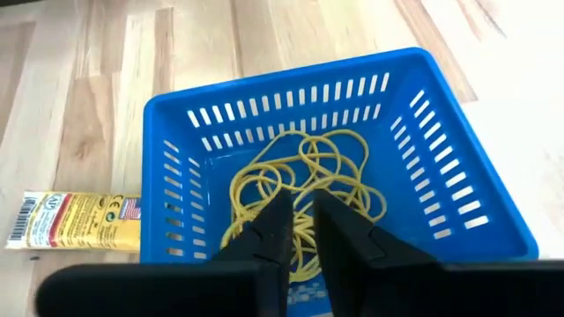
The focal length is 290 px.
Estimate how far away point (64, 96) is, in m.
0.228
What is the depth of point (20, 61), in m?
0.248
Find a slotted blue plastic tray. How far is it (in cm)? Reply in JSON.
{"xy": [379, 95], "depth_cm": 17.2}
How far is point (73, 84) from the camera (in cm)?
23.3
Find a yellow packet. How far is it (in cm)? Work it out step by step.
Pixel: (67, 220)
Edge pixels: (73, 249), (74, 193)
Span in pixels = √((74 - 73)² + (249 - 193)²) = 56 px
Actual span ≈ 3.2 cm
Depth = focal length × actual span / span in pixels = 290 × 3.2 / 56 = 16.6 cm
